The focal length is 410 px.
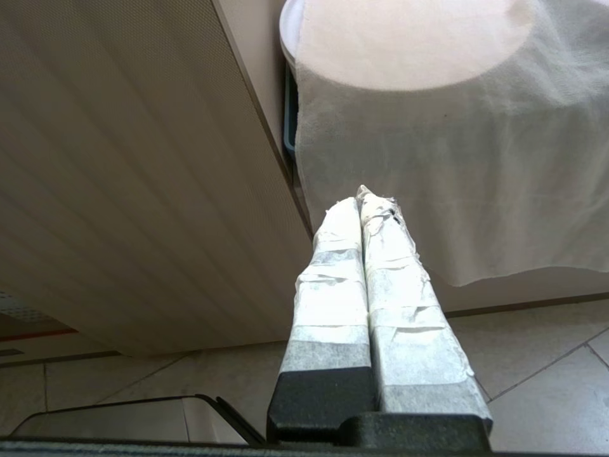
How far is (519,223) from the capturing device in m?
0.42

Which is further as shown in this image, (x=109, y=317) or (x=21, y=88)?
(x=109, y=317)

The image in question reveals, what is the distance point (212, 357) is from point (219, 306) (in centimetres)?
22.5

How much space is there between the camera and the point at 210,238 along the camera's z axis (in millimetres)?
434

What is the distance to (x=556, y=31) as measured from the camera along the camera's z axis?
0.34 metres

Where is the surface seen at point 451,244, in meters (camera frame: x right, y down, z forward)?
(0.163, 0.017, 0.441)

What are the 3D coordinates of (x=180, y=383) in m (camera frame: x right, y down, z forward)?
(-0.225, 0.282, 0.747)

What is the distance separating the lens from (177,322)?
24.62 inches

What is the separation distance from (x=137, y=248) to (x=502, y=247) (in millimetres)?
408

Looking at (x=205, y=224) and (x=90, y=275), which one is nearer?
(x=205, y=224)

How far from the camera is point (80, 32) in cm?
24.9

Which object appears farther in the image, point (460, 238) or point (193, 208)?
point (460, 238)

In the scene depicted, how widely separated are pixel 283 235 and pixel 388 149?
144 mm

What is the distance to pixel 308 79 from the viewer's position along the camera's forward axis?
0.36m

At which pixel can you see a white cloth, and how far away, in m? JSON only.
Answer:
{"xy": [521, 158], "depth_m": 0.357}

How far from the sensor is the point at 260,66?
12.63 inches

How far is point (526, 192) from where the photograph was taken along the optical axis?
38.7 cm

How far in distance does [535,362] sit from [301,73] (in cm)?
56.3
